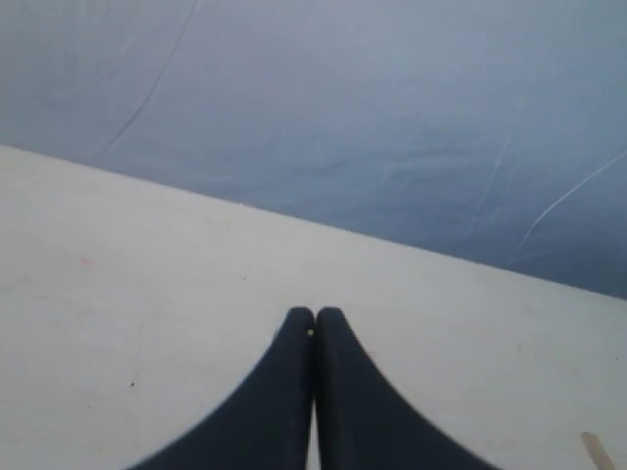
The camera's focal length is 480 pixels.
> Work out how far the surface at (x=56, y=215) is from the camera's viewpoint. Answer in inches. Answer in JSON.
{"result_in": 20.6}
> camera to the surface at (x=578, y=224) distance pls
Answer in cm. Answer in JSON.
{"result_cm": 106.2}
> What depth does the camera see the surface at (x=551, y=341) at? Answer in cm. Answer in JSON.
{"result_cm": 70.1}
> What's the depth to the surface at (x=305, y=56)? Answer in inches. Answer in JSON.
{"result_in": 29.3}
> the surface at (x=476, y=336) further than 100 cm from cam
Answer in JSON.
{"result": false}
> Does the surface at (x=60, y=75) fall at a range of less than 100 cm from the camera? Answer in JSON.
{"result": true}
